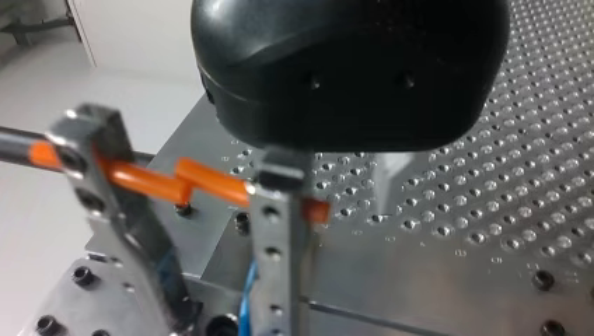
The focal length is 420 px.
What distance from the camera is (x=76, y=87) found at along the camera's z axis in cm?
161.8

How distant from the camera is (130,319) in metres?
0.216

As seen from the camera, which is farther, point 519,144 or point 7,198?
point 7,198

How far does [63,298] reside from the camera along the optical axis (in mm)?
223

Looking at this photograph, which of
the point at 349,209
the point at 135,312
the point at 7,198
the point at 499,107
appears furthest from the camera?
the point at 7,198

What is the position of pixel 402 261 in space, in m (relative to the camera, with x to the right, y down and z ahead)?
(0.058, 0.046, 0.244)

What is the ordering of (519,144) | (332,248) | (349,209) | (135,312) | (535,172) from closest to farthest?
1. (135,312)
2. (332,248)
3. (349,209)
4. (535,172)
5. (519,144)

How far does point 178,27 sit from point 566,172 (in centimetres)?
141.5

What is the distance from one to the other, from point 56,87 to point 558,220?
1775mm

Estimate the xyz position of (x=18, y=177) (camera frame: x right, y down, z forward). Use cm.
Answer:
(-84.8, -1.2, 128.0)

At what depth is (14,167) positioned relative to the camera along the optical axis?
4.299 ft

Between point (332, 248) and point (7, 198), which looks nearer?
point (332, 248)

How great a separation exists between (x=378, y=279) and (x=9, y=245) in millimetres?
1179

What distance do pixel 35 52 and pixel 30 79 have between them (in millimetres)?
224

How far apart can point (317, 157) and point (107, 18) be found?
1.503 meters

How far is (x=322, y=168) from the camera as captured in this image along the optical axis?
0.987 ft

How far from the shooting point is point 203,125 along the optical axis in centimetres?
33.6

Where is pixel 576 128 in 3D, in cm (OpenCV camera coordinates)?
(21.9, -4.2, 34.0)

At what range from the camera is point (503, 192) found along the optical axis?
11.26 inches

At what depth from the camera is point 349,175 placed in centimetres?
29.6

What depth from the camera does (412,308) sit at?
0.729 feet

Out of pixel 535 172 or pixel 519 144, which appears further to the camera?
pixel 519 144

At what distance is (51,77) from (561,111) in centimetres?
181.4
